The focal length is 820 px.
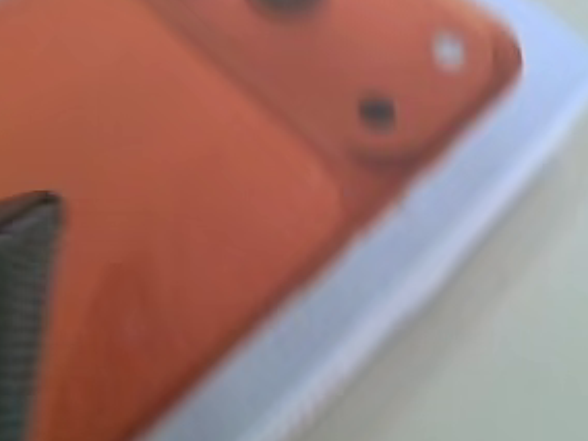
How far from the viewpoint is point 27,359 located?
8.7 cm

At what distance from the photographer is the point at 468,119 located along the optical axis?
0.486 feet

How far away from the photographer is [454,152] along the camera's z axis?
0.475ft

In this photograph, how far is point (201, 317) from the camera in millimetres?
120

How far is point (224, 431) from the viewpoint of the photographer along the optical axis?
116mm

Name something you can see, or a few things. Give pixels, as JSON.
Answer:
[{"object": "lid", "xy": [133, 185]}]

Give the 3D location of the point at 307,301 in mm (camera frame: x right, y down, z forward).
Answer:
(2, 12, 127)

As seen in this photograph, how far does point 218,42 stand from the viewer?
0.15m

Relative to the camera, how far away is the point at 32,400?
0.09 meters

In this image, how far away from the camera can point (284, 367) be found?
0.12 meters

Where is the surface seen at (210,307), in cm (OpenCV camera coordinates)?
(-1.2, 1.3, 12.1)
